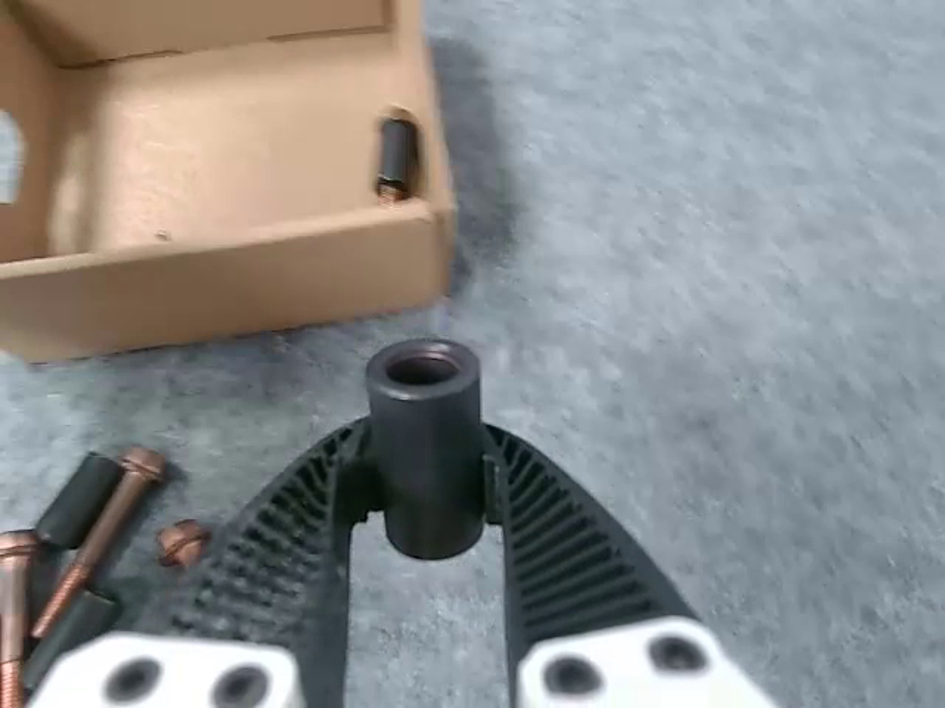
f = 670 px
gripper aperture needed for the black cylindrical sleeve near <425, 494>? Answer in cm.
2.0 centimeters
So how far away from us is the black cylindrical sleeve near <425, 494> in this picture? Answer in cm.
11.8 centimeters
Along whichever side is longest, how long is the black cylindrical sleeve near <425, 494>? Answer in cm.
4.1 centimeters
